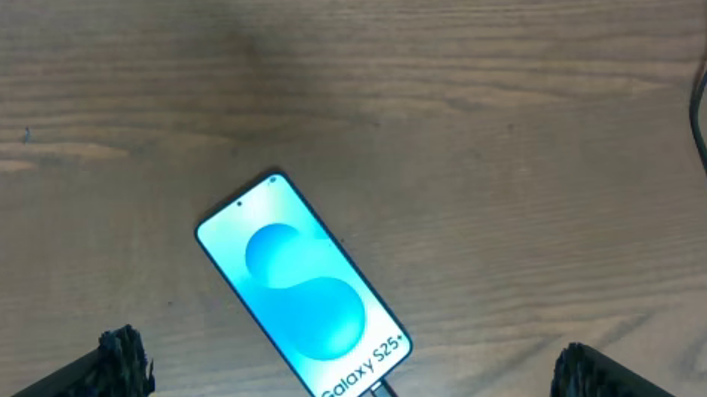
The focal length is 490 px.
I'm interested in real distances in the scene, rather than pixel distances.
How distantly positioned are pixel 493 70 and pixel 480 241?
5.60 inches

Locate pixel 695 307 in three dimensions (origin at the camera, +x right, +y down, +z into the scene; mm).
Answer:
(267, 85, 374)

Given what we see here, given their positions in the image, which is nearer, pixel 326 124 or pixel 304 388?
pixel 304 388

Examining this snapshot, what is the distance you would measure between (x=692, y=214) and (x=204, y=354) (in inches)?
15.46

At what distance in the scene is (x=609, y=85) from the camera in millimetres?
409

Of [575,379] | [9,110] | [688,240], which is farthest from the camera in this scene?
[688,240]

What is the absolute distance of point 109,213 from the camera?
12.80 inches

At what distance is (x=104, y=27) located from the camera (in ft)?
1.163

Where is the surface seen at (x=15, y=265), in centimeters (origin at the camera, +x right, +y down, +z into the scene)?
(-21.9, 4.3, 30.9)

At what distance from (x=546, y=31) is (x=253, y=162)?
27.1cm

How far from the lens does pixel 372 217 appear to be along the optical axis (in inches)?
13.87

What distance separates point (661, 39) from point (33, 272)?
53.2 centimetres

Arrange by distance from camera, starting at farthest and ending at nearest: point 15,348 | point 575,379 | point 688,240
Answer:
point 688,240 → point 15,348 → point 575,379

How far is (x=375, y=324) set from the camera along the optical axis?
326 mm

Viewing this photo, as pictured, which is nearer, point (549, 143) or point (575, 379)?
point (575, 379)

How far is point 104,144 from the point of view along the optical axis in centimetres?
33.5

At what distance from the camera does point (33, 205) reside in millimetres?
319

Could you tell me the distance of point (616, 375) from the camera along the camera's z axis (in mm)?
78

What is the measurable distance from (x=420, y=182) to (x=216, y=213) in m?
0.149

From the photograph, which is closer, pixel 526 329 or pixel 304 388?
pixel 304 388

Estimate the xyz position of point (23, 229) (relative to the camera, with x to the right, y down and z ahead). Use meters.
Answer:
(-0.218, 0.021, 0.315)

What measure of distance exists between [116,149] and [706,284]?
45.8cm

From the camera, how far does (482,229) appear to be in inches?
14.29
